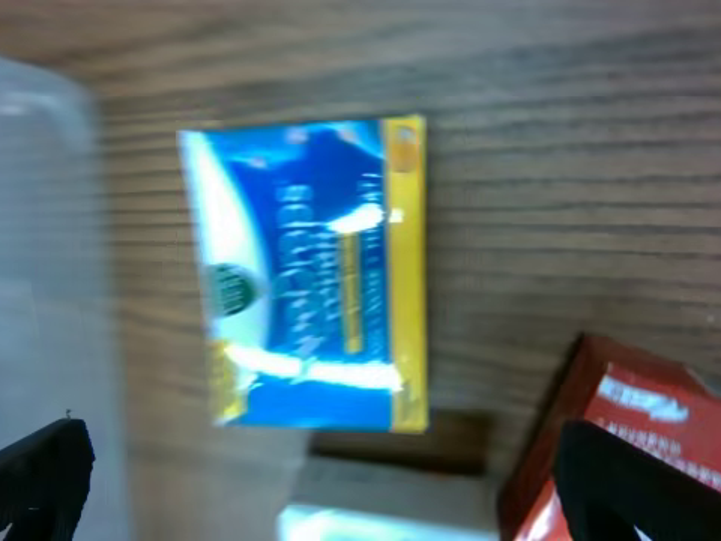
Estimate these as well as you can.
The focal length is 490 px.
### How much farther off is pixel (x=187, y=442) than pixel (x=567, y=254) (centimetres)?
3.7

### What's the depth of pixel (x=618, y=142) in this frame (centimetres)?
18.0

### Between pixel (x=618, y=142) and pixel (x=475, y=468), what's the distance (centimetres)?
14.1

